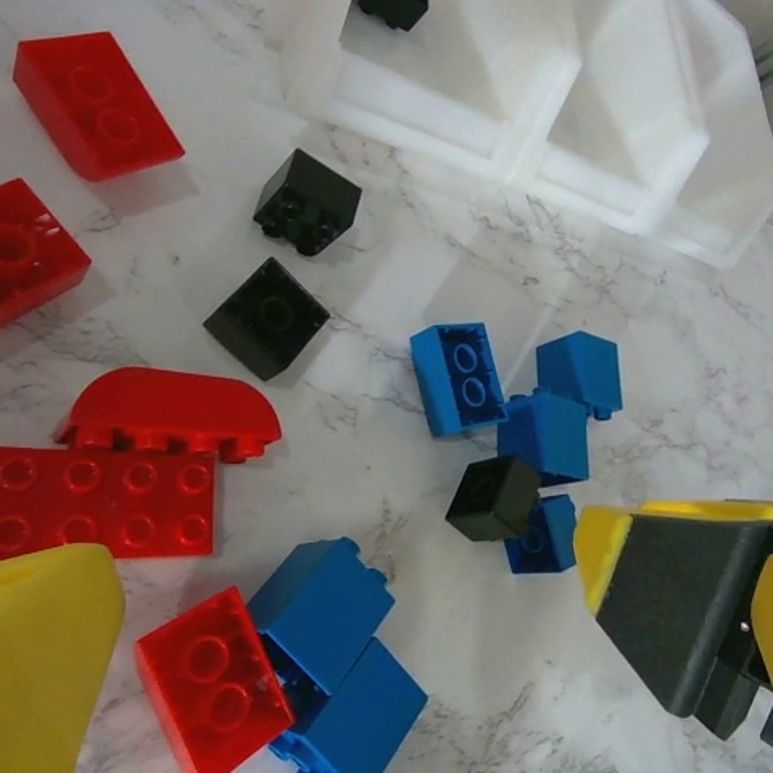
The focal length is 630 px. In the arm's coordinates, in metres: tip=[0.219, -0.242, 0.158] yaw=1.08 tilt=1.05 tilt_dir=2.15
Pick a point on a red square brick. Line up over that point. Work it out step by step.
Red square brick: pixel (216, 677)
Where the gripper would land: (144, 590)
Offset right in the image ≈ 0.019 m
Offset up in the image ≈ -0.024 m
Image right, in the arm's axes = (cos(yaw), sin(yaw)) = (cos(1.08), sin(1.08)) = (0.471, 0.882)
Image up, in the arm's axes = (-sin(yaw), cos(yaw)) = (-0.882, 0.471)
Move = offset right · image right + offset up · image up = 0.019 · (0.471, 0.882) + (-0.024) · (-0.882, 0.471) = (0.030, 0.005) m
Target = tip + move = (0.219, -0.242) + (0.030, 0.005) = (0.249, -0.237) m
Distance to move = √(0.030² + 0.005²) = 0.030 m
Lined up before moving (within 0.02 m)? 0.030 ≥ 0.02, so no
